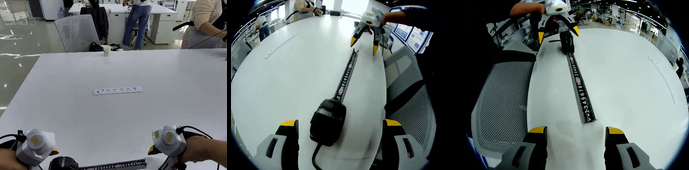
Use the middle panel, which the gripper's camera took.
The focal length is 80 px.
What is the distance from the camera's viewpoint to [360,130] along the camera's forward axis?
16.9 centimetres

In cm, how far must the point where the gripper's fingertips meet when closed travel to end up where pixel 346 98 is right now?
9.6

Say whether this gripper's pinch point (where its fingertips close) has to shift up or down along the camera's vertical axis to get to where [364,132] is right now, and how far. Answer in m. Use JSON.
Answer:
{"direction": "down", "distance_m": 0.067}

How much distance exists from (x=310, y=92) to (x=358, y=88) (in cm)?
14.5

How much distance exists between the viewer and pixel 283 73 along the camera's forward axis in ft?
0.671

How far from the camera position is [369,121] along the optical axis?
18.5 cm

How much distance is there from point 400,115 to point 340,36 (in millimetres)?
511

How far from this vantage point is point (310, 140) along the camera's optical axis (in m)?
0.131

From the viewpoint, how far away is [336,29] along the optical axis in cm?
48.1

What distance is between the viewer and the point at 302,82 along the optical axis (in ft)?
0.672

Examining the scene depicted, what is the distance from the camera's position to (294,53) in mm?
264

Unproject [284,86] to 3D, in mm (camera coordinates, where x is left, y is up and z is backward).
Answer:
(185, 0, -184)

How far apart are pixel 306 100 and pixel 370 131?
0.643 ft

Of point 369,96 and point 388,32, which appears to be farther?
point 388,32

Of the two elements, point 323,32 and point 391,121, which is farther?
point 323,32

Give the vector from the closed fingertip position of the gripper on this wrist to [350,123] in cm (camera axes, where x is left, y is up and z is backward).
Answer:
(-1.5, -3.8, -5.9)

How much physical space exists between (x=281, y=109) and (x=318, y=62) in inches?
8.04

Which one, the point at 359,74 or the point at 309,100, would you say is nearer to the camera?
the point at 309,100

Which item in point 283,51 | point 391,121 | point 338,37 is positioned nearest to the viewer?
point 391,121

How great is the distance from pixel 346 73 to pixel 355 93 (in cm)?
7.1

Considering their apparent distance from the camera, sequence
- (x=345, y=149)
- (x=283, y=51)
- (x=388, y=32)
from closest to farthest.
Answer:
(x=345, y=149)
(x=283, y=51)
(x=388, y=32)

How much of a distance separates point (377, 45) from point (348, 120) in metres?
0.309

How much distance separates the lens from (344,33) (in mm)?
444

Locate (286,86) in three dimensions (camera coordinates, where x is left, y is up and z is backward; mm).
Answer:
(176, -3, -185)

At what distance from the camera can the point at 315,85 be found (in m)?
0.209

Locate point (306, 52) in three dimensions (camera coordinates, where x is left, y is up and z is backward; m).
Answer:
(0.159, 0.146, -0.275)

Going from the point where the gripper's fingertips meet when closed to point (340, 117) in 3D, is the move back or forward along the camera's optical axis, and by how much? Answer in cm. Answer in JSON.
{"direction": "back", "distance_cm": 2.5}
